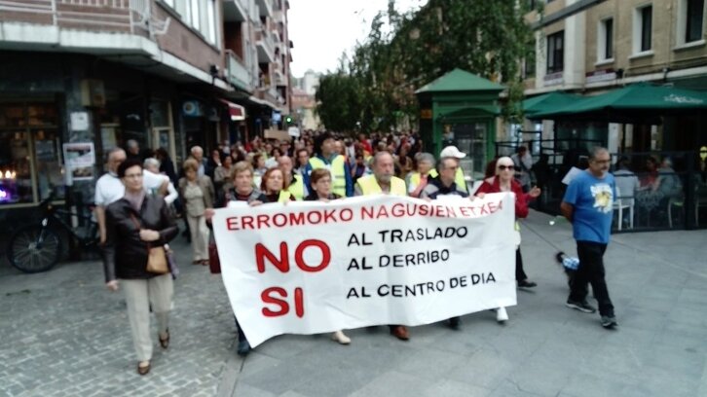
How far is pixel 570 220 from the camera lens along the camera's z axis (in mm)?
6062

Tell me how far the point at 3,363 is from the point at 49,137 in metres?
6.43

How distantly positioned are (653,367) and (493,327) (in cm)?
152

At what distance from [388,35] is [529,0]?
4.52 m

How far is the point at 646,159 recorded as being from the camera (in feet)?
34.7

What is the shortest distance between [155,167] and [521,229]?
687cm

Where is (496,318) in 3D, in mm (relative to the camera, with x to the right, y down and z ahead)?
(1516, 1278, 6137)

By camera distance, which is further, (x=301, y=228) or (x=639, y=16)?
(x=639, y=16)

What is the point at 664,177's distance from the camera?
409 inches

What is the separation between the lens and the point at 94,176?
995 cm

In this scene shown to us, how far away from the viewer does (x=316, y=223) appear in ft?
18.0

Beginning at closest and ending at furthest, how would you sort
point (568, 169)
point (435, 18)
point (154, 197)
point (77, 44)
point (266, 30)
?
point (154, 197) → point (77, 44) → point (568, 169) → point (435, 18) → point (266, 30)

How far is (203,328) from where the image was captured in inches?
244

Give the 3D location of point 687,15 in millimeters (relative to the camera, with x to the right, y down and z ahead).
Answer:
(11153, -6138, 19312)

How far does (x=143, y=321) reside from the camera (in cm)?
507

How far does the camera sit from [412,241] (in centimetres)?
566

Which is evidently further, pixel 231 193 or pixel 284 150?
pixel 284 150

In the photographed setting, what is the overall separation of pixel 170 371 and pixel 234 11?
20361 millimetres

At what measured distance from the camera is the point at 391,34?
1630cm

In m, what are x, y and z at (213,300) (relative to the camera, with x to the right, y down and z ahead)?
(-1.74, 1.26, 7.18)

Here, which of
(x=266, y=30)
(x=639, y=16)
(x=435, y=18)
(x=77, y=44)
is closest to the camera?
(x=77, y=44)

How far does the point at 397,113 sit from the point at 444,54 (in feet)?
16.7
